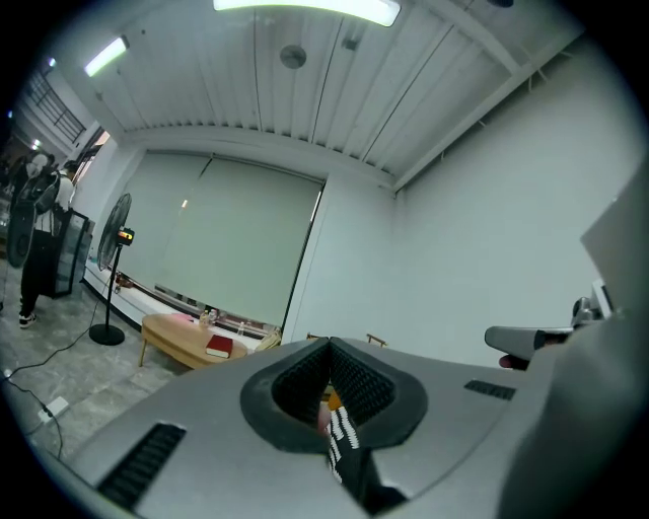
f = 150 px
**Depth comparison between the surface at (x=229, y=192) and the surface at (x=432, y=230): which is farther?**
the surface at (x=229, y=192)

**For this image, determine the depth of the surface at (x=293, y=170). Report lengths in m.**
about 2.01m

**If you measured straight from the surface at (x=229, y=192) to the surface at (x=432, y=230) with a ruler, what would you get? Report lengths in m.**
about 2.51m

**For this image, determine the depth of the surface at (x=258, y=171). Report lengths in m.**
about 1.92m

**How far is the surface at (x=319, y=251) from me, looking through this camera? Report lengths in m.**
about 1.71m

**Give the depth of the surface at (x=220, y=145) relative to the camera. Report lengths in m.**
about 1.66m

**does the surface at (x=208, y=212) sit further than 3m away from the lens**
no

